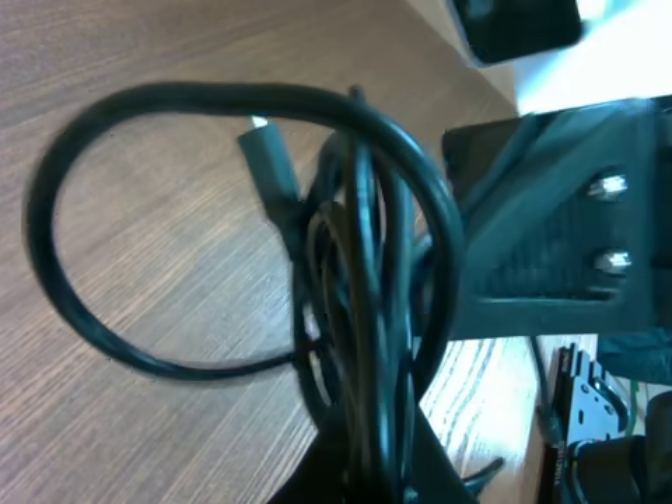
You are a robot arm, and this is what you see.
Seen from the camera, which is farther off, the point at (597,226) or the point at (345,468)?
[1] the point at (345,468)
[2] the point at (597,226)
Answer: 2
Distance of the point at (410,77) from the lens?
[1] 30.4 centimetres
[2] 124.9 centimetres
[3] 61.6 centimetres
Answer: 3
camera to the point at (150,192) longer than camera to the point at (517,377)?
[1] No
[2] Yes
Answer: 1
